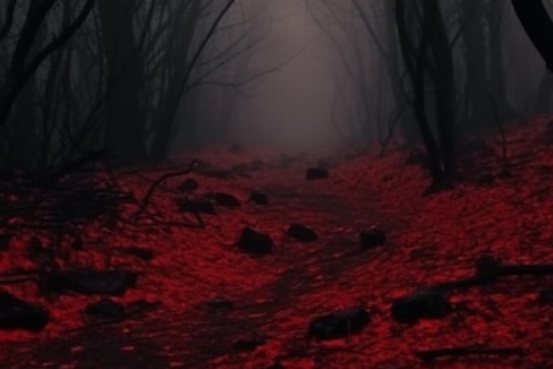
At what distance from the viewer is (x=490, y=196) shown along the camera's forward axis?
7049mm

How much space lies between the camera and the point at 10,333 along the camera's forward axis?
396cm

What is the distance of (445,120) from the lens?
848 centimetres

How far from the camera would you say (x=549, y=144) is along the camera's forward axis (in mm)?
9179

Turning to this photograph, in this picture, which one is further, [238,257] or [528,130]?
[528,130]

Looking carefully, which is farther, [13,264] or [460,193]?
[460,193]

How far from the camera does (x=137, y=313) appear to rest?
4.49m

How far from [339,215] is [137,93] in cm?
534

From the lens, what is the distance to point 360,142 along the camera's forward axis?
28120 millimetres

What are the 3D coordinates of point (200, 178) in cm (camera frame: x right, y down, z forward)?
(-124, -9, 1082)

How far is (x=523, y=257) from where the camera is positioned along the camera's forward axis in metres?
4.46

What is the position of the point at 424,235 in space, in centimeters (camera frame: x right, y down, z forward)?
(134, 46, 609)

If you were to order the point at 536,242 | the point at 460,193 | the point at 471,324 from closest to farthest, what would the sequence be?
the point at 471,324 → the point at 536,242 → the point at 460,193

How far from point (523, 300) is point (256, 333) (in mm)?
1463

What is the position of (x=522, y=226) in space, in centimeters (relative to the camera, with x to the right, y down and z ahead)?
(195, 33, 538)

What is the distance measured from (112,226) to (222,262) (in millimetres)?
1082

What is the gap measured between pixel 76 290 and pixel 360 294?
1989 millimetres

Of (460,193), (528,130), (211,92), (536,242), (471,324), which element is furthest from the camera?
(211,92)

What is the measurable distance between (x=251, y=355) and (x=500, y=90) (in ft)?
44.7

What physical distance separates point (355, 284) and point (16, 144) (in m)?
8.11

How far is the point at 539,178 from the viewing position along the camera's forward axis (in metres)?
7.08

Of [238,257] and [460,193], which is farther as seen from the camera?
[460,193]

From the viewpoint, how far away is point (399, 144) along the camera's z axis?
708 inches
